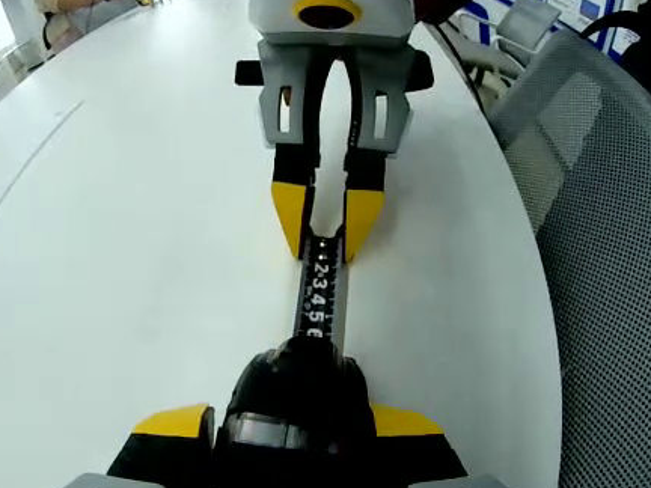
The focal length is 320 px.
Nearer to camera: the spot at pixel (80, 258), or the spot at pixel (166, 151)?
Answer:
The spot at pixel (80, 258)
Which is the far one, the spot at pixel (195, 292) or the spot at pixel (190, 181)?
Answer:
The spot at pixel (190, 181)
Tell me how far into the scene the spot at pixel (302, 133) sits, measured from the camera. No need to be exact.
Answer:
176 mm
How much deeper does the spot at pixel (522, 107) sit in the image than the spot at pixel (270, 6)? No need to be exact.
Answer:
175 mm
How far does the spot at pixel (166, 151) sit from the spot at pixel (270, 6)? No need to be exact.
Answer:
212 mm
